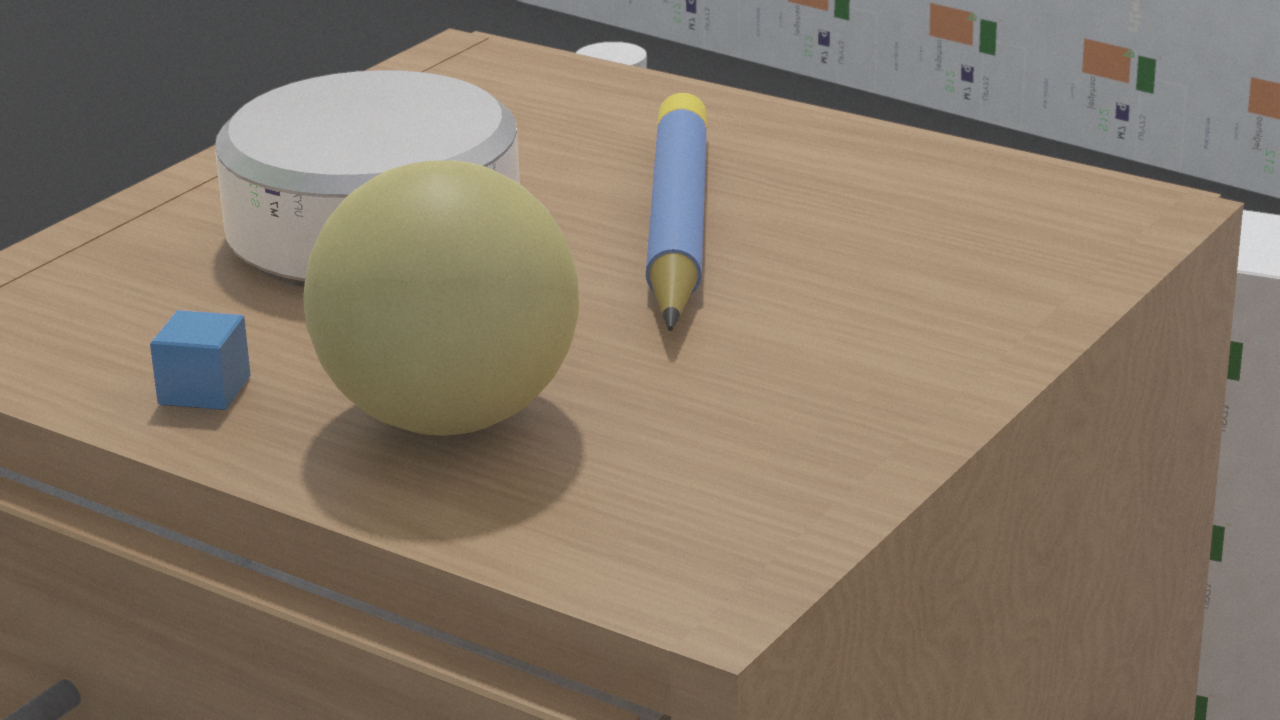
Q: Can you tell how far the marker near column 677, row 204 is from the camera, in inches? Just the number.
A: 27.5
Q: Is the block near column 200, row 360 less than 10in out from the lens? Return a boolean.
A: False
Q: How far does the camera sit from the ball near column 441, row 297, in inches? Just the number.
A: 22.7
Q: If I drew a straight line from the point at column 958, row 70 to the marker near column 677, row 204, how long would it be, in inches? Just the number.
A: 123.3
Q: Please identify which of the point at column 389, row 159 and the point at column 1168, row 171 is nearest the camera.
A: point at column 389, row 159
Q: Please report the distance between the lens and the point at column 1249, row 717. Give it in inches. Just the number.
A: 38.4
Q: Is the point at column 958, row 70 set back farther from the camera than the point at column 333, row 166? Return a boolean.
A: True
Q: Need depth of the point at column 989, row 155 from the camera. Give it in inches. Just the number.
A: 30.0
